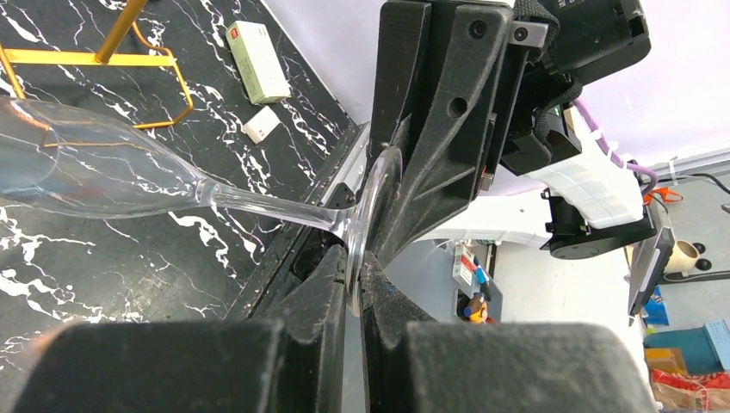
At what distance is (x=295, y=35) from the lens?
66.1cm

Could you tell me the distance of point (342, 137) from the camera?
27.59 inches

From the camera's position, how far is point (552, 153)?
30.4 cm

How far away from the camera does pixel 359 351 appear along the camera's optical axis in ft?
1.935

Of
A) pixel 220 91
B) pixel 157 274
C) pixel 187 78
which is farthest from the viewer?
pixel 220 91

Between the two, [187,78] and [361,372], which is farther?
[361,372]

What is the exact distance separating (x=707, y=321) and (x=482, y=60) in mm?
2786

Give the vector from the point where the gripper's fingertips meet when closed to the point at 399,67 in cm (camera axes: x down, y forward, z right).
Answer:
(-8.5, 2.5, 2.1)

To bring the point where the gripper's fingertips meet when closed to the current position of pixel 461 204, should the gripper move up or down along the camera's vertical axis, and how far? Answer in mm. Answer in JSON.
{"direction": "up", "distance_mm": 21}

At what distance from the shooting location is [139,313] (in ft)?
1.218

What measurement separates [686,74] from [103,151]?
729 mm

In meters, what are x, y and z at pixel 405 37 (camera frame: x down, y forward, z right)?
(-0.080, 0.171, 0.022)

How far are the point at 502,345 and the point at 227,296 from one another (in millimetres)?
459

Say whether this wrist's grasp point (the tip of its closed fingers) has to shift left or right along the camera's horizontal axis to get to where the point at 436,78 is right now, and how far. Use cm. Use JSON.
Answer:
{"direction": "right", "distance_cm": 3.9}

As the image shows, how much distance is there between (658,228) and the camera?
2.084 feet

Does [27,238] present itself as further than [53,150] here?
Yes

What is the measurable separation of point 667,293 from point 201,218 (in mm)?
2861

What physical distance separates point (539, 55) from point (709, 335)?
8.525 ft

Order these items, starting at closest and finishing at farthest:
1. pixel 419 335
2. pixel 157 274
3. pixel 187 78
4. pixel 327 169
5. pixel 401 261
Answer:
1. pixel 419 335
2. pixel 157 274
3. pixel 187 78
4. pixel 327 169
5. pixel 401 261

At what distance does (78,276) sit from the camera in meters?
0.340

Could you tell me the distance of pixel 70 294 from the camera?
332 millimetres

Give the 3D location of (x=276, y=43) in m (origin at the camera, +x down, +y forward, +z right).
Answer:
(-0.280, 0.623, -0.137)

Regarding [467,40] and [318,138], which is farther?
[318,138]

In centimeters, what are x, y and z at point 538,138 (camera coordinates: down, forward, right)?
(-5.5, 28.0, 13.6)

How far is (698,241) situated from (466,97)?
9.906 ft

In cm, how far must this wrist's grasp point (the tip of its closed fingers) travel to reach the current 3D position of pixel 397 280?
58.4

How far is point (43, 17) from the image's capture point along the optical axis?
368mm
